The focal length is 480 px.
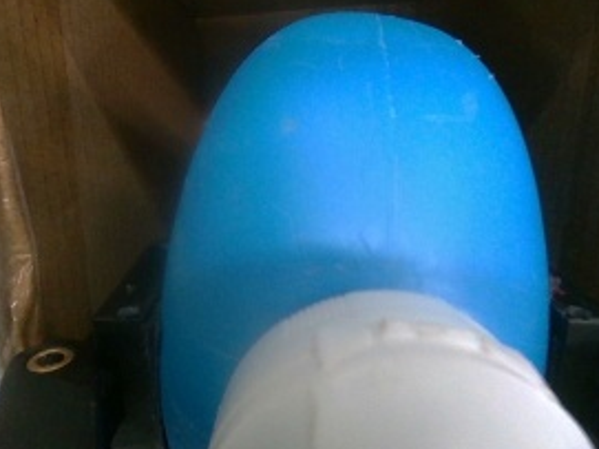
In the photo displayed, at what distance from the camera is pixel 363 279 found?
6.7 cm

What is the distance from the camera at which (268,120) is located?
0.072 m

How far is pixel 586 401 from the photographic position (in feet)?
0.254

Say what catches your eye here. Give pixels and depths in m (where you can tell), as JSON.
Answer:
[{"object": "blue bottle", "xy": [361, 211], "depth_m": 0.068}, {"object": "white cap", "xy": [401, 410]}]

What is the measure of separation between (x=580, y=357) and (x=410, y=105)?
0.157 ft

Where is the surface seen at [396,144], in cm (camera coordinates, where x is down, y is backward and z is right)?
(-1.1, -6.9, 1.4)

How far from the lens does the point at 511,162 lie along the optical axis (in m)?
0.075

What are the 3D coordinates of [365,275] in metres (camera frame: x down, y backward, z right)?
(0.007, -0.067, 0.009)

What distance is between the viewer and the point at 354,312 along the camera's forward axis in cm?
6.1

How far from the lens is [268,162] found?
0.070m

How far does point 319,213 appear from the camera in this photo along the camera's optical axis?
68 mm

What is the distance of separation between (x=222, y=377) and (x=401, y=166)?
4.1cm

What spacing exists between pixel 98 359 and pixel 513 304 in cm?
6.3

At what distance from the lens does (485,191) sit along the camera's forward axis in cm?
7.2

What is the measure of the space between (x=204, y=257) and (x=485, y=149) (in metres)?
0.045
